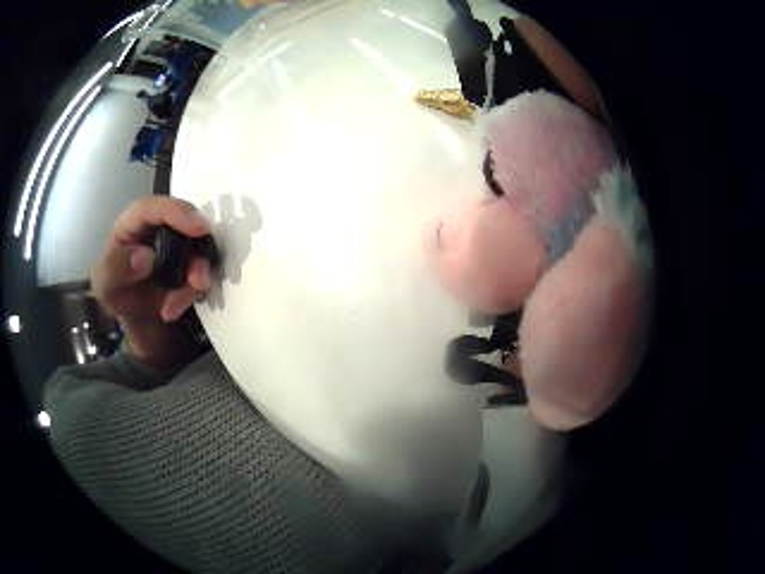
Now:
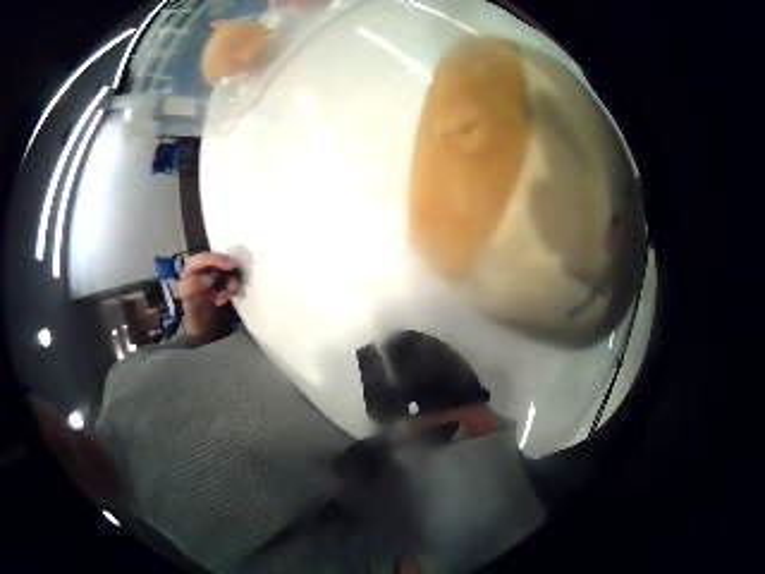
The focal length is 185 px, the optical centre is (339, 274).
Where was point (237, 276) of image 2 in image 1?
[212, 259]
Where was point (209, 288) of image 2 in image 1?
[146, 278]
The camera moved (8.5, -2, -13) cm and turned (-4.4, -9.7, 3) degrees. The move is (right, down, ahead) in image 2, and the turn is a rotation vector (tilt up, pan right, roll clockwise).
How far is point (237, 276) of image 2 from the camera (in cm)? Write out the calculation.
Match in image 1: (212, 259)
Lens distortion: too large to triangulate
Depth by eye ≈ 26.3 cm
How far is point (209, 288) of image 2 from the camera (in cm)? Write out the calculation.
Match in image 1: (146, 278)
Lens distortion: too large to triangulate
Depth by eye ≈ 22.8 cm
